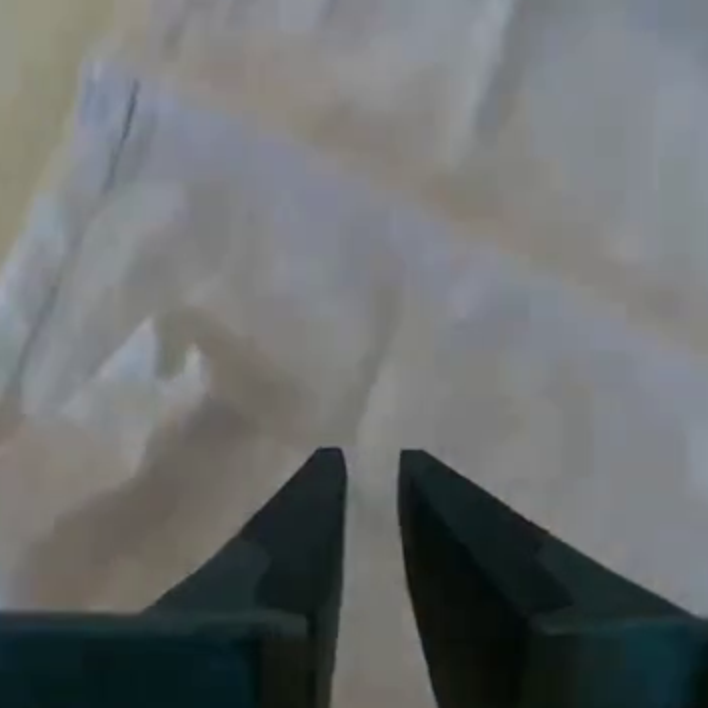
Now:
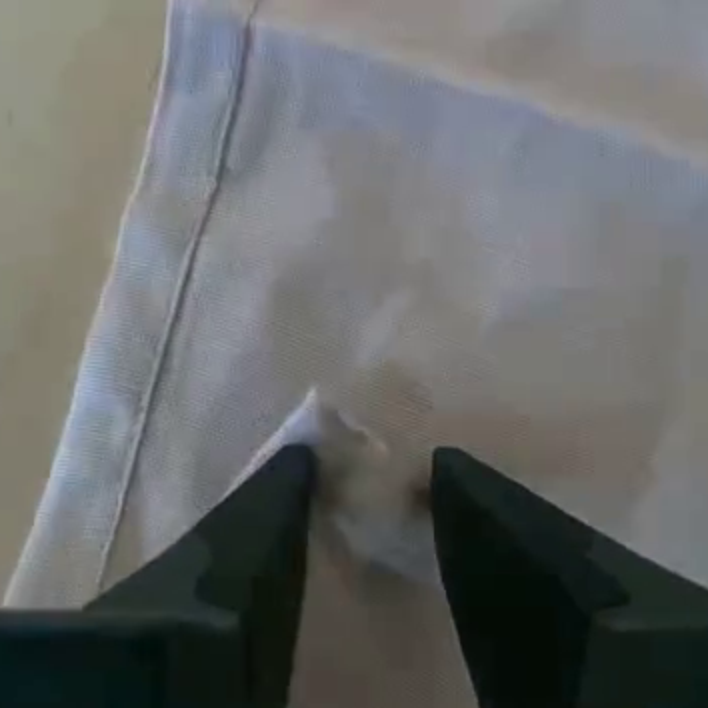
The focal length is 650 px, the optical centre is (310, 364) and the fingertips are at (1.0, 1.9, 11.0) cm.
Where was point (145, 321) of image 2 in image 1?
[43, 266]
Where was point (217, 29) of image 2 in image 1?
[115, 84]
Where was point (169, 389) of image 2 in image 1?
[53, 313]
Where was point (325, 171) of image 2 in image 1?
[177, 185]
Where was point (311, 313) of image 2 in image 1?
[155, 274]
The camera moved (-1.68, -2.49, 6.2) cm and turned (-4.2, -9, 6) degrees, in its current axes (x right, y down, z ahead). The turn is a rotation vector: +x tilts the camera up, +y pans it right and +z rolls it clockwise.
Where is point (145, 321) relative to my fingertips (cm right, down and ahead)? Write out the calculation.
Match in image 1: (43, 266)
Lens distortion: small
With the camera's turn undone = (43, 266) rotated by (4.2, 9, -6) degrees = (143, 245)
Shift in y = 245 - 321 = -76 px
Pixels from centre = 245 - 364 = -119 px
Depth = (focal length × move down - pixels from centre × move ahead) / shift = (650 × (-2.49) - (-119) × 6.2) / (-76) = (-1618.5 - (-737.8)) / (-76) = -880.7 / (-76) = 11.6 cm
Right of the camera = (x - centre x) × depth / focal length = (145 - 310) × 11.6 / 650 = -2.9 cm
Down from the camera = (y - centre y) × depth / focal length = (321 - 364) × 11.6 / 650 = -0.8 cm
From the fingertips = (right, down, depth) - fingertips = (-2.9, -0.8, 11.6) - (1.0, 1.9, 11.0) = (-3.9, -2.7, 0.6) cm
Between the fingers? no
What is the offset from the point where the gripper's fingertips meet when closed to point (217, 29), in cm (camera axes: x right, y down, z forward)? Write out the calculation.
Match in image 1: (115, 84)
Lens distortion: small
With the camera's turn undone = (115, 84) rotated by (4.2, 9, -6) degrees = (187, 54)
Shift in x = 187 - 217 = -30 px
Pixels from centre = 187 - 310 = -123 px
Depth = (focal length × move right - pixels from centre × move ahead) / shift = (650 × (-1.68) - (-123) × 6.2) / (-30) = (-1092 - (-762.6)) / (-30) = -329.4 / (-30) = 11.0 cm
Right of the camera = (x - centre x) × depth / focal length = (217 - 310) × 11.0 / 650 = -1.6 cm
Down from the camera = (y - centre y) × depth / focal length = (29 - 364) × 11.0 / 650 = -5.7 cm
From the fingertips = (right, down, depth) - fingertips = (-1.6, -5.7, 11.0) - (1.0, 1.9, 11.0) = (-2.6, -7.6, 0.0) cm
Between the fingers? no
